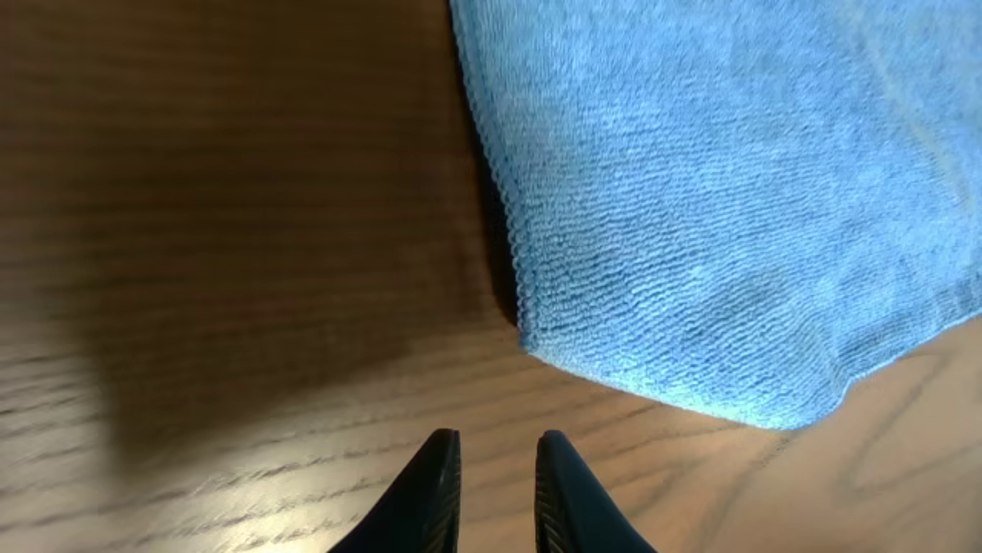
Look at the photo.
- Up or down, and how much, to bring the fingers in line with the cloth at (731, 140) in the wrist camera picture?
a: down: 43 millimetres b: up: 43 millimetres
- b
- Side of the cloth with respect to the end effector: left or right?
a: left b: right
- b
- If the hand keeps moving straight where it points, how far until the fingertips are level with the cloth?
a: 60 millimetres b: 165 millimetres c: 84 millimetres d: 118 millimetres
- c
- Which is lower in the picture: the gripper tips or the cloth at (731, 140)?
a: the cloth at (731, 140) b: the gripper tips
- b
